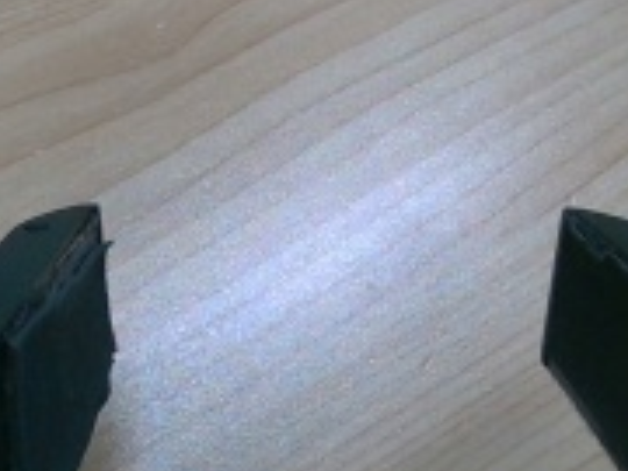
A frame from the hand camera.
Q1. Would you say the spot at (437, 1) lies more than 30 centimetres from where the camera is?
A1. No.

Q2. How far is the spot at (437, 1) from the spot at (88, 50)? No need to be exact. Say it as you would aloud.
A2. Eight centimetres.

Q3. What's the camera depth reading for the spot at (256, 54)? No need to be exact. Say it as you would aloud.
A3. Sixteen centimetres.

